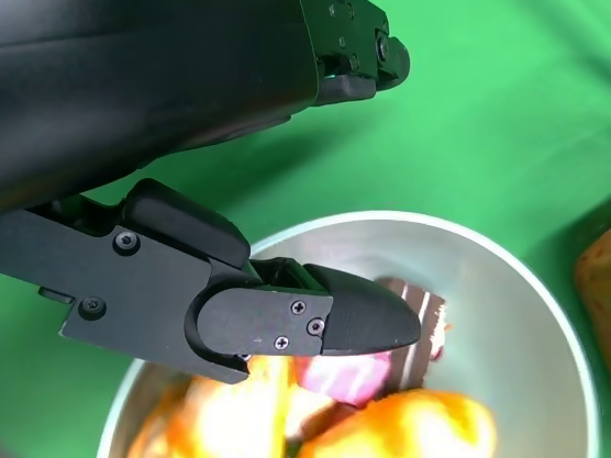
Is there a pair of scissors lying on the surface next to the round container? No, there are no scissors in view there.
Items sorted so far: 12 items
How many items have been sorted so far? 12 items
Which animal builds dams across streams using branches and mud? The beaver
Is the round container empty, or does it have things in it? It has things in it.
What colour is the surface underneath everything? The surface is green.
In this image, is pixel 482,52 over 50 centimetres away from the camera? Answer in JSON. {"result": false}
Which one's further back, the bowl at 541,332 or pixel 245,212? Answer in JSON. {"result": "pixel 245,212"}
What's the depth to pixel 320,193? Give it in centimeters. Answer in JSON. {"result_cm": 24.4}
